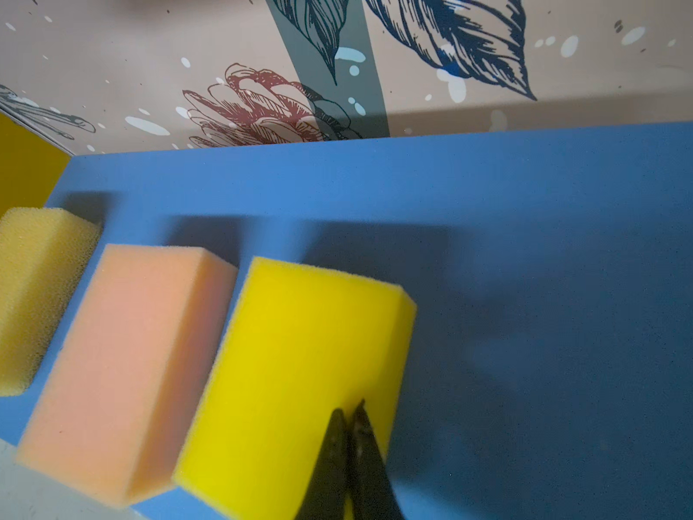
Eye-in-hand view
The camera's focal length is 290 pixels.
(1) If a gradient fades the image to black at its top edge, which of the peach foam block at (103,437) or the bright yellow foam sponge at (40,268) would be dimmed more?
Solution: the bright yellow foam sponge
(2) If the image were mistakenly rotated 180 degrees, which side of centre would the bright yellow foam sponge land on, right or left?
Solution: right
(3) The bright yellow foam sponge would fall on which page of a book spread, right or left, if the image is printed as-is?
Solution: left
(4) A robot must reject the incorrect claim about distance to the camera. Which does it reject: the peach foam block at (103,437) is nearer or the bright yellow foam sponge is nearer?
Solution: the bright yellow foam sponge is nearer
